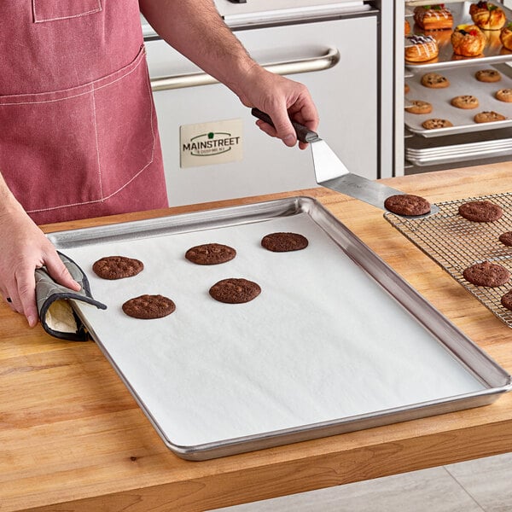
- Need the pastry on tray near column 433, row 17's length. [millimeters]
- 97 millimeters
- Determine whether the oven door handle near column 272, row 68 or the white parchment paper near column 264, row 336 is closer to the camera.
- The white parchment paper
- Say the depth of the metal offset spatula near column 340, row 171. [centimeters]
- 221.6 centimeters
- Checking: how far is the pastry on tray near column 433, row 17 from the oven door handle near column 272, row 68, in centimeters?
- 61.2 centimeters
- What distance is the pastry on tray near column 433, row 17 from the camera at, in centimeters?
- 357.3 centimeters
